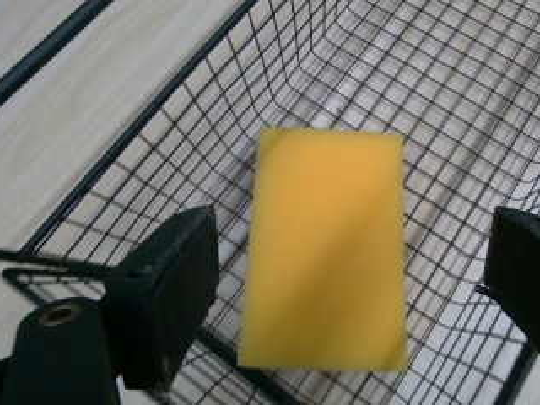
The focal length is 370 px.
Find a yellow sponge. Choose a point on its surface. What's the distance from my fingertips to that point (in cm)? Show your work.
Where the fingertips would meet: at (351, 227), depth ≈ 11.4 cm
Yellow sponge: at (326, 252), depth ≈ 15.9 cm
Ahead = object depth - fingertip depth = 15.9 - 11.4 = 4.5 cm
Right of the fingertips ≈ -0.7 cm
Down from the fingertips ≈ 1.4 cm
Total distance = sqrt(ahead^2 + right^2 + down^2) = sqrt(4.5^2 + (-0.7)^2 + 1.4^2) = 4.8 cm
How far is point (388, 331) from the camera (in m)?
0.150
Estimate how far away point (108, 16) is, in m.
0.229
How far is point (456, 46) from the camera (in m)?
0.223
